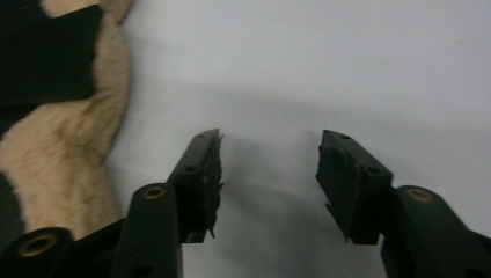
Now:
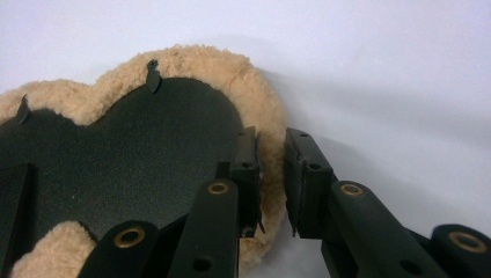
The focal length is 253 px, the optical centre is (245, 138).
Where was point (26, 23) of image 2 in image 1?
out of view
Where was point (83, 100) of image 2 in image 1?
out of view
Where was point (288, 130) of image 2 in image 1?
moved
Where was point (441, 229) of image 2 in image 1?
on the gripper
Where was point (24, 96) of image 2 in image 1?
out of view
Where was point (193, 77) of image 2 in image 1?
out of view
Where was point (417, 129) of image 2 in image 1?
out of view
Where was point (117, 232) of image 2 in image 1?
on the gripper
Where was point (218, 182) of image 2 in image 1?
on the gripper
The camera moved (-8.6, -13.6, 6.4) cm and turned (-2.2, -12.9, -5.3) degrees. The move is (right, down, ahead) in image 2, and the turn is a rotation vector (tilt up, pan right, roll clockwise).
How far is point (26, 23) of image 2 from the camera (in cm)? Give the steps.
In image 1: out of view, so can't triangulate
Depth by eye ≈ 24.5 cm
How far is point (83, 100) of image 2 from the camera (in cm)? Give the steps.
In image 1: out of view, so can't triangulate
Depth by eye ≈ 15.2 cm
